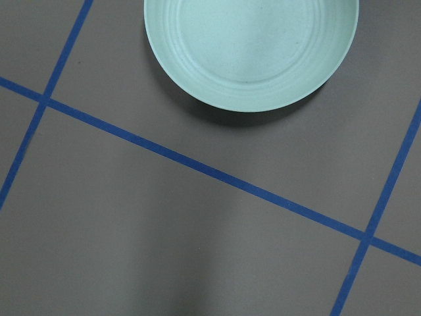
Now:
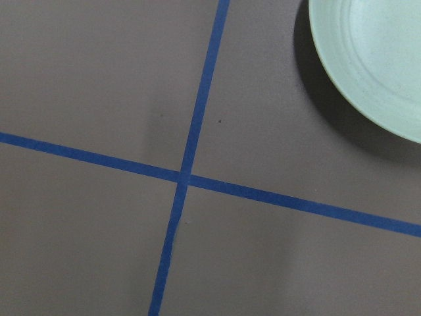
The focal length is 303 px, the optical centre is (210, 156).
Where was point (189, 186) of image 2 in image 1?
[47, 107]
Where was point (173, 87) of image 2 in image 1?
[51, 30]
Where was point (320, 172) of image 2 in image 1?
[143, 114]
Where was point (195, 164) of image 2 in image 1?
[55, 91]
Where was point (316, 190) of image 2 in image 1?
[137, 126]
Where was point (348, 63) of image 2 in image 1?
[173, 36]
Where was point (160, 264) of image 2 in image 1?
[14, 161]
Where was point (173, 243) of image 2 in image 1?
[27, 147]
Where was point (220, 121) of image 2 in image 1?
[80, 62]
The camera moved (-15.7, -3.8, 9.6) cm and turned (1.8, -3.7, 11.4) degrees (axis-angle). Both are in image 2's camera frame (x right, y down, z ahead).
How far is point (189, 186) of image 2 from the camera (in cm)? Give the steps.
In image 1: (47, 107)
Lens distortion: small
Corrected for the turn = (47, 107) rotated by (-1.8, 3.7, -11.4) degrees = (67, 148)
Disparity in x = 67 − 189 = -122 px
Pixels from centre = 67 − 210 = -143 px
Depth = (focal length × move right − pixels from centre × move ahead) ÷ disparity = (303 × (-15.7) − (-143) × 9.6) ÷ (-122) = (-4757.1 − (-1372.8)) ÷ (-122) = -3384.3 ÷ (-122) = 27.7 cm
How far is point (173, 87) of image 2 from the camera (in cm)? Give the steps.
In image 1: (51, 30)
Lens distortion: small
Corrected for the turn = (51, 30) rotated by (-1.8, 3.7, -11.4) degrees = (57, 75)
Disparity in x = 57 − 173 = -116 px
Pixels from centre = 57 − 210 = -153 px
Depth = (focal length × move right − pixels from centre × move ahead) ÷ disparity = (303 × (-15.7) − (-153) × 9.6) ÷ (-116) = (-4757.1 − (-1468.8)) ÷ (-116) = -3288.3 ÷ (-116) = 28.3 cm
